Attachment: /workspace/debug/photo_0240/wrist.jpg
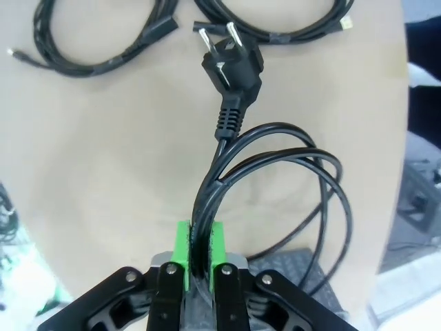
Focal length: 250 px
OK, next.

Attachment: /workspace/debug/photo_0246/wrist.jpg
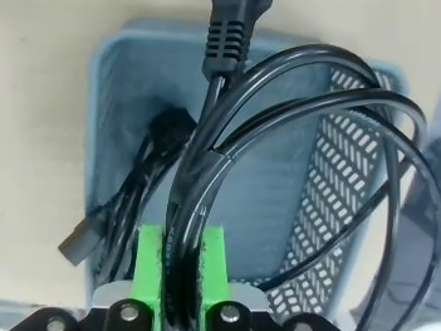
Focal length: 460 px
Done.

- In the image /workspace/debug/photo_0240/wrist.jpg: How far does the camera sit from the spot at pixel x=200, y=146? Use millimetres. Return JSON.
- {"value_mm": 273}
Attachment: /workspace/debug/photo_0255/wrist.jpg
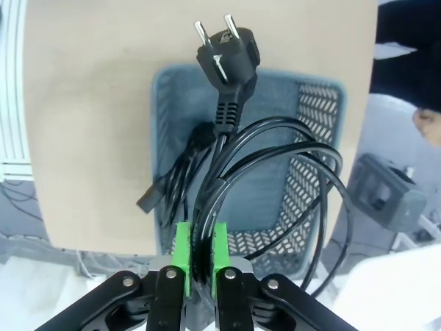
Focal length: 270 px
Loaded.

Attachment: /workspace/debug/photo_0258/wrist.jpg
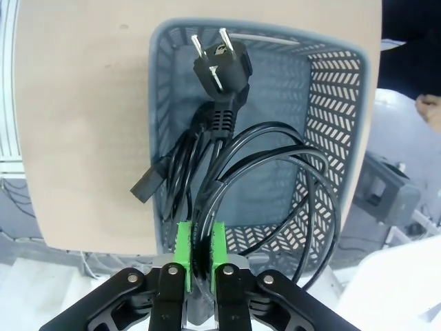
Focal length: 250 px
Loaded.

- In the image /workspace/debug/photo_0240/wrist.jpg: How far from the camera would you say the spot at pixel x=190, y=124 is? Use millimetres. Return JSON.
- {"value_mm": 262}
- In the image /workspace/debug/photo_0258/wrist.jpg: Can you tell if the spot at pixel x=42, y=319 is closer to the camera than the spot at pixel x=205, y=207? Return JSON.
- {"value": false}
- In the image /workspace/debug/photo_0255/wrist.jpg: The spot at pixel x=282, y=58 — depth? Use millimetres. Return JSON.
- {"value_mm": 382}
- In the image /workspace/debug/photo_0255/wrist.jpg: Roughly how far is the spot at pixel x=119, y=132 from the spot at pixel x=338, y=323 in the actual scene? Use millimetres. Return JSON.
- {"value_mm": 397}
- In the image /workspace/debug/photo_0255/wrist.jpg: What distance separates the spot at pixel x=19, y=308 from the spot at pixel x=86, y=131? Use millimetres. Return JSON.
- {"value_mm": 1434}
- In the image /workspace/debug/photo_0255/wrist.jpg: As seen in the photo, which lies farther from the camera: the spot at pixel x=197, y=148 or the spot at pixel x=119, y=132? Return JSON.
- {"value": "spot at pixel x=119, y=132"}
